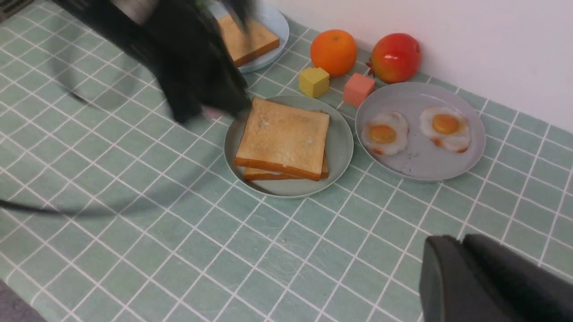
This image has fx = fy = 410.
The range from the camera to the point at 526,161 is 584 millimeters.
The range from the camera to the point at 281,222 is 532 millimeters.
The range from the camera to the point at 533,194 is 552 millimeters.
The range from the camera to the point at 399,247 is 510 millimeters.
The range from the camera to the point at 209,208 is 544 millimeters.
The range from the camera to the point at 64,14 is 792 millimeters.
